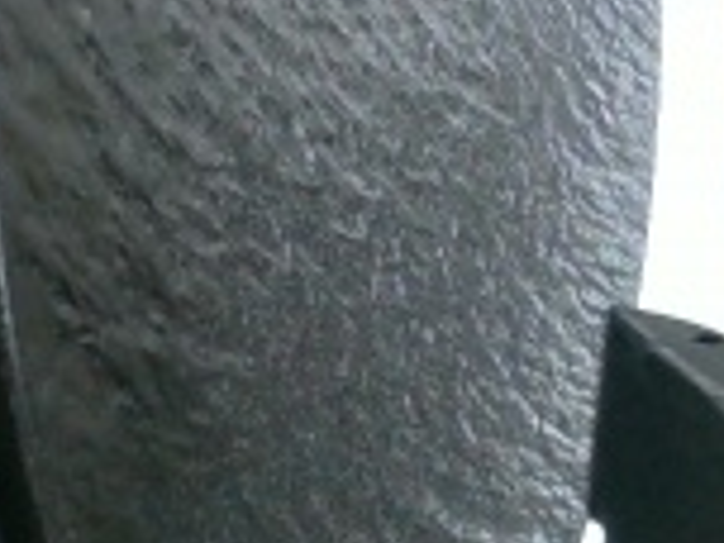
<question>In terms of distance to the camera, which is greater: the surface at x=40, y=107 or the plate at pixel x=297, y=264?</question>
<answer>the plate at pixel x=297, y=264</answer>
<question>Please report the distance between the lens and the surface at x=435, y=512.</question>
<answer>about 15.7 cm</answer>
<question>Estimate how far from the lens the surface at x=335, y=183 is.</question>
<answer>about 12.7 cm</answer>
<question>The surface at x=235, y=369 or the surface at x=78, y=373: which one is farther away from the camera?</question>
<answer>the surface at x=235, y=369</answer>
<question>how far is the surface at x=335, y=183 from the plate at pixel x=297, y=264 in real life</question>
<answer>about 1.3 cm</answer>
